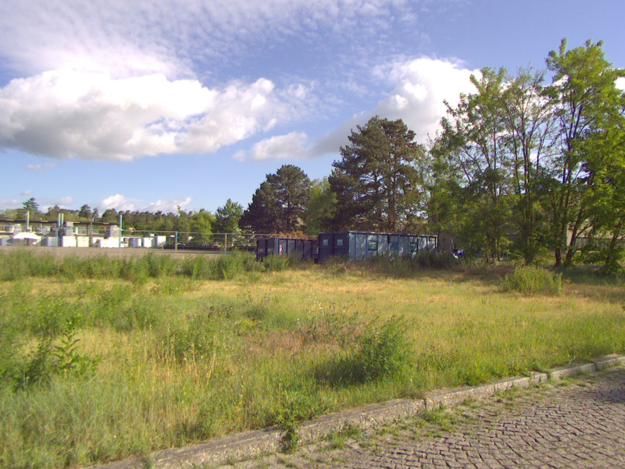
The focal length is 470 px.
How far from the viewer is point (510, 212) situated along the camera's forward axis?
23090 millimetres

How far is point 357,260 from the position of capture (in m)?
20.7

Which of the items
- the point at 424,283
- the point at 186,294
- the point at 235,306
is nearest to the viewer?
the point at 235,306

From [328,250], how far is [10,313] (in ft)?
49.0

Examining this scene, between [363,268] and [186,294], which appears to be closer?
[186,294]

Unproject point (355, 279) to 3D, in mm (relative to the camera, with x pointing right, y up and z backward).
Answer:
(1496, -1511, -16255)

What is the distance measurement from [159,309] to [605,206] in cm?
1707

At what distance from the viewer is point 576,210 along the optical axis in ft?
71.4

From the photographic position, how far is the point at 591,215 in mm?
19965

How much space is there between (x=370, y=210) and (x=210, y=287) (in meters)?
54.6

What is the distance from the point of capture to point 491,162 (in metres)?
25.2

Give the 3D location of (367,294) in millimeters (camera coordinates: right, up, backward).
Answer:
(1456, -1523, -12391)

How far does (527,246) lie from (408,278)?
26.7 feet

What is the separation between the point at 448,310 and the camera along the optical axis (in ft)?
32.5

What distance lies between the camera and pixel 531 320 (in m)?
8.15

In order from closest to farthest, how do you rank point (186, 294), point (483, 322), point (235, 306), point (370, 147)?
point (483, 322) → point (235, 306) → point (186, 294) → point (370, 147)

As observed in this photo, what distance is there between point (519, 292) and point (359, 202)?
44473mm

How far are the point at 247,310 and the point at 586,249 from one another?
55.3 feet

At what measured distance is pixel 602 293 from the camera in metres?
13.7

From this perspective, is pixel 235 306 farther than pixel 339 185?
No

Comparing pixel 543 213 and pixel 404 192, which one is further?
pixel 404 192

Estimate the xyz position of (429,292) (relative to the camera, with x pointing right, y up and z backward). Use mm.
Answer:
(3226, -1543, -12990)

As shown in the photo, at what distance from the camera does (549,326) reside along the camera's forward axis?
7668 millimetres
